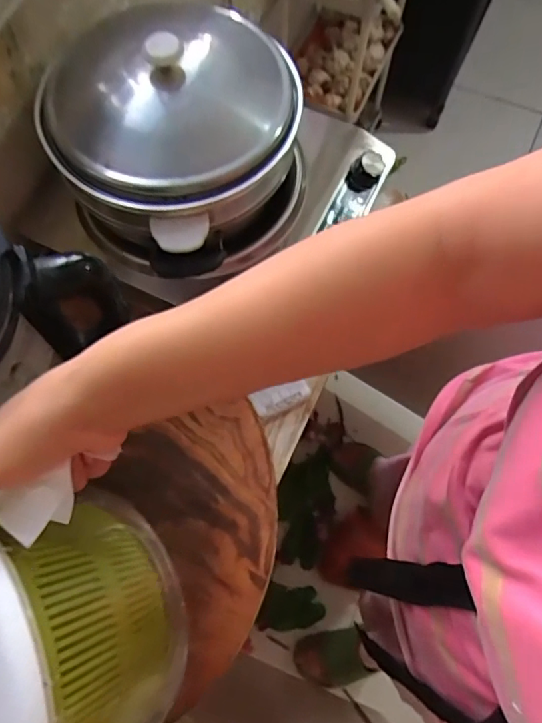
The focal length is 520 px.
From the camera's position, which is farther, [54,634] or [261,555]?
[261,555]

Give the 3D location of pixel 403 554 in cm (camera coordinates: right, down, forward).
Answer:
(10.7, 15.7, 42.3)

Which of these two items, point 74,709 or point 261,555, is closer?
point 74,709

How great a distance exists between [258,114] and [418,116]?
1.22 metres

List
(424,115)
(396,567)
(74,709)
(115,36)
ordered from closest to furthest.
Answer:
(74,709) < (396,567) < (115,36) < (424,115)

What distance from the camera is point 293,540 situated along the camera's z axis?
1.24 metres

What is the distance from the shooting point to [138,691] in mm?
343

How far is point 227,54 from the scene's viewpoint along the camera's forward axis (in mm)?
556

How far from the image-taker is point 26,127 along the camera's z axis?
1.987ft

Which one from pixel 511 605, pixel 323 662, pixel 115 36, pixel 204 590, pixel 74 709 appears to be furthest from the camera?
pixel 323 662

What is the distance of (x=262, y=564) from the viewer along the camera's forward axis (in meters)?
0.50

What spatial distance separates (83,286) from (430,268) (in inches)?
9.13

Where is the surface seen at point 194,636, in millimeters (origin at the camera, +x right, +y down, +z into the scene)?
(-71, 256, 474)

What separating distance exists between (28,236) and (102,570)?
44.6 centimetres

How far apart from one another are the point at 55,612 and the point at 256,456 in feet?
0.87

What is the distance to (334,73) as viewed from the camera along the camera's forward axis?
50.50 inches

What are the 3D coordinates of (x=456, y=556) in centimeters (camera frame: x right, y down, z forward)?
(12.3, 13.0, 34.8)

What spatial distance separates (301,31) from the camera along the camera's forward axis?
117.5 cm

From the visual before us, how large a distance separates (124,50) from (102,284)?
37.5 centimetres

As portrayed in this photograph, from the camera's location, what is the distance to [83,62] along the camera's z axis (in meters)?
0.62

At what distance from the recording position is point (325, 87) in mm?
1266

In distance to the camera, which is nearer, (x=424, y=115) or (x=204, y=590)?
(x=204, y=590)

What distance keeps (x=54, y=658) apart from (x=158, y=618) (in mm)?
100
